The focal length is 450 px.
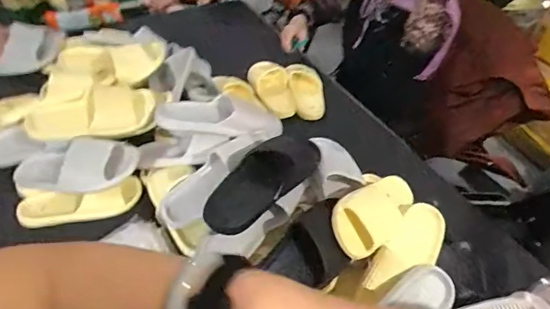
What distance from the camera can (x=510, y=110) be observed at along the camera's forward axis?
59.58 inches

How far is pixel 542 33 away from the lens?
2.264m

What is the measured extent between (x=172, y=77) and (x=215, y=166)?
1.383 ft

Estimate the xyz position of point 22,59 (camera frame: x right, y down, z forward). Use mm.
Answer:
(-722, -272, 1275)

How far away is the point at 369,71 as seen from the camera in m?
1.578

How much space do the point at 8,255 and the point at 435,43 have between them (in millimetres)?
1226

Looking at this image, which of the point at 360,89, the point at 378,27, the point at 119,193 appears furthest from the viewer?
the point at 360,89

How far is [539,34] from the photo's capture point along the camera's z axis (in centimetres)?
230.2

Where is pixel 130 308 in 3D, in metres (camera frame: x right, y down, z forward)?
(-0.113, 0.119, 0.346)

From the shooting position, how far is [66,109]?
3.271 ft

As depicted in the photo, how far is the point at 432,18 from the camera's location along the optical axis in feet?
3.687

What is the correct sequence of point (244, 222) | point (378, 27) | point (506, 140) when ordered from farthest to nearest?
1. point (506, 140)
2. point (378, 27)
3. point (244, 222)

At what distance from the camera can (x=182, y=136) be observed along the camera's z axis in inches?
40.77

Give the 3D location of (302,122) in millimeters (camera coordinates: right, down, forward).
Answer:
(78, -93, 1283)

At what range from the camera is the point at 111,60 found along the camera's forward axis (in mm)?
1108

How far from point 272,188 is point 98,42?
805 mm

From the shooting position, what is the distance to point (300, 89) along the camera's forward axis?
1.352 meters

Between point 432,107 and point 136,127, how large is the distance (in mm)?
1074

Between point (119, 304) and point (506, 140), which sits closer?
point (119, 304)

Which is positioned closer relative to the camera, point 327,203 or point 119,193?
point 327,203

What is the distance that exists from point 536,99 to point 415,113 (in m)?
0.387

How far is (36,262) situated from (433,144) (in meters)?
1.535

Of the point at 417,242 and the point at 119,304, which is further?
the point at 417,242
